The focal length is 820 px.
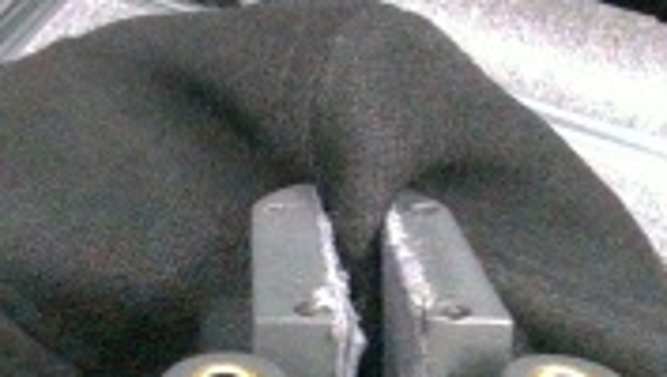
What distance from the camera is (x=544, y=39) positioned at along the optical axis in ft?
4.574

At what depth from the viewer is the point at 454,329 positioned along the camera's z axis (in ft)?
0.264

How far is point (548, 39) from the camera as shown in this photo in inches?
54.90

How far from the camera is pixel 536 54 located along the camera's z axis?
1.370m

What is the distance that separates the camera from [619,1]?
53.47 inches

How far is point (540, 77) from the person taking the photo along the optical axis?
1344 millimetres

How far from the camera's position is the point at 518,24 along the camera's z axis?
4.631 feet
